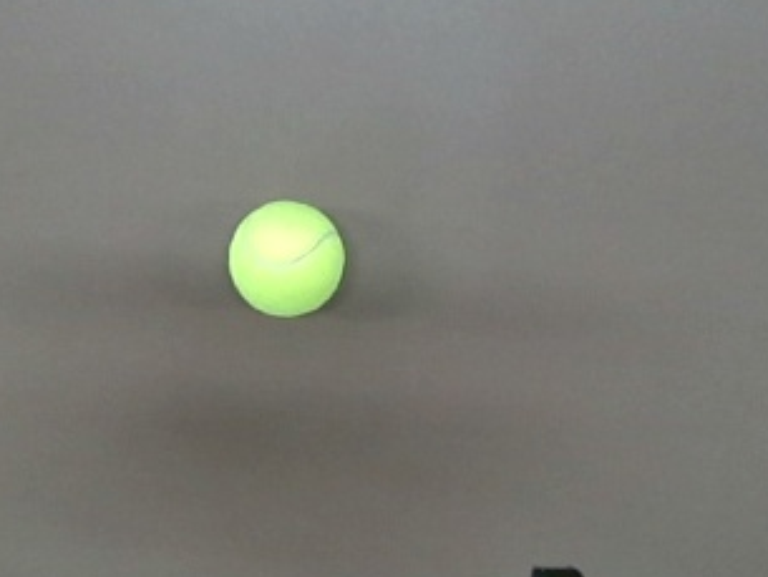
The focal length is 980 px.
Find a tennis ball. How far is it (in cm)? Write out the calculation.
Location: (285, 258)
Edges: (287, 202), (287, 316)
Size in the image = 316 - 202 = 114 px
True size ≈ 6.3 cm
Depth = focal length × true size / size in the image = 980 × 6.3 / 114 = 54.2 cm
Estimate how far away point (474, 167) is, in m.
0.573
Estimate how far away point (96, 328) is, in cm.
60.4
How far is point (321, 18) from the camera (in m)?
0.562
